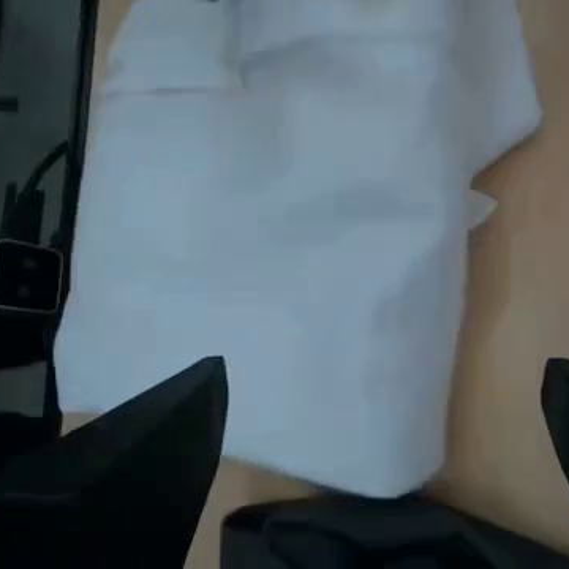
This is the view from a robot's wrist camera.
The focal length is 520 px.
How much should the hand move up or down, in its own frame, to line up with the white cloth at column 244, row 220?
0.4 cm up
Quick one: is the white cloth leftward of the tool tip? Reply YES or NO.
YES
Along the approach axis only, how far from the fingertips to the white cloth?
About 12.6 cm
